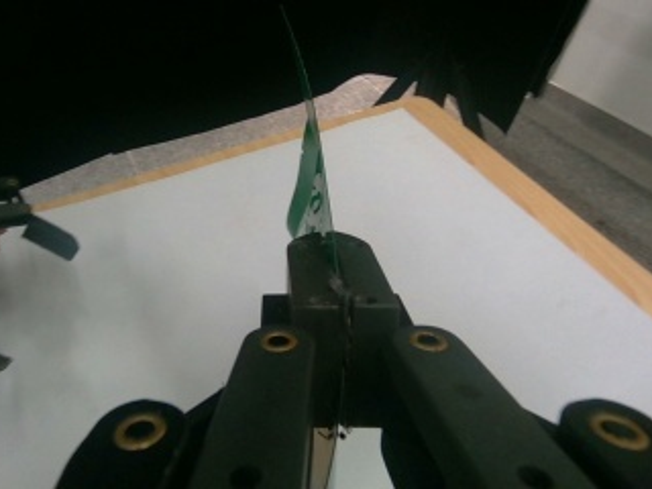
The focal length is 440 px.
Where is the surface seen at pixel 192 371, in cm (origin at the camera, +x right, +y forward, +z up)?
(-9.7, 31.5, -9.3)

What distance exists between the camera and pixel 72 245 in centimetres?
32.0

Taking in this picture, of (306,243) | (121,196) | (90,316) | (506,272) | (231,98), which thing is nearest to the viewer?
(306,243)

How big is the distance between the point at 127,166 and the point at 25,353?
50.14 inches

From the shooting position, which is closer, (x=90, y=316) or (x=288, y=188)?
(x=90, y=316)

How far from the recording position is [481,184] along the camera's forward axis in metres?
0.464

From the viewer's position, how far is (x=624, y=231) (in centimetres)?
132.7

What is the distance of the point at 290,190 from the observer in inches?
17.53

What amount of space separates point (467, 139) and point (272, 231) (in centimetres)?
27.7

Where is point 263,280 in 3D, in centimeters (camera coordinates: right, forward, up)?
(-5.3, 37.2, -3.0)

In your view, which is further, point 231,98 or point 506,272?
point 231,98

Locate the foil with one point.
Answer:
(310,190)

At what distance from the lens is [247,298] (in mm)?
358

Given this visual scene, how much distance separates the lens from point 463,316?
36.1 cm

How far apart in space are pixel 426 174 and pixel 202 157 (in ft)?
0.791

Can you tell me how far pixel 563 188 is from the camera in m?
1.441

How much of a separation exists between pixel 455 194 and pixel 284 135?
7.89 inches

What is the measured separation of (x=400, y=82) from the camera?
1.446 metres
